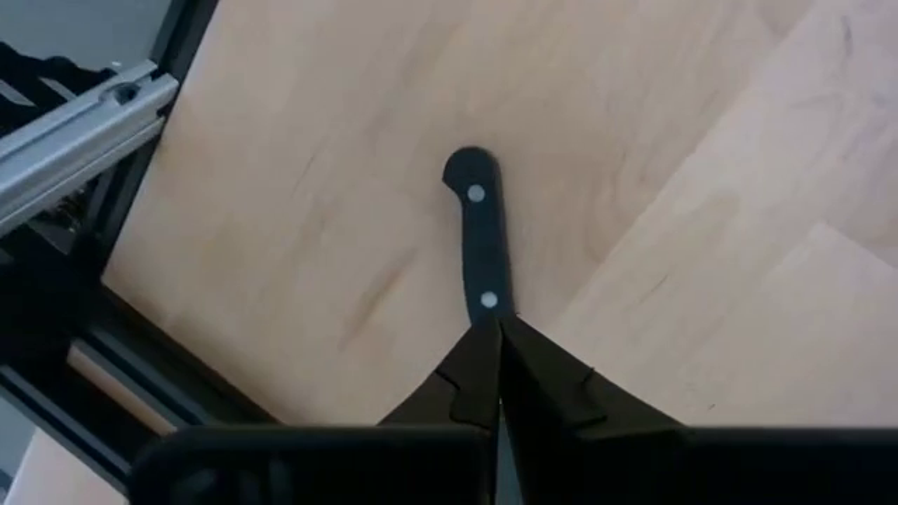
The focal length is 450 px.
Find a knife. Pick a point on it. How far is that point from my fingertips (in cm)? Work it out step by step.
Where the fingertips would meet: at (494, 333), depth ≈ 10.9 cm
Knife: at (477, 230), depth ≈ 16.4 cm
Forward = object depth - fingertip depth = 16.4 - 10.9 = 5.5 cm
Right of the fingertips ≈ -0.1 cm
Down from the fingertips ≈ -2.8 cm
Distance = √(forward² + right² + down²) = √(5.5² + (-0.1)² + (-2.8)²) = 6.2 cm
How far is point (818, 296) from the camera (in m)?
0.153
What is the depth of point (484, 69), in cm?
16.4
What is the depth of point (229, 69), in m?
0.186
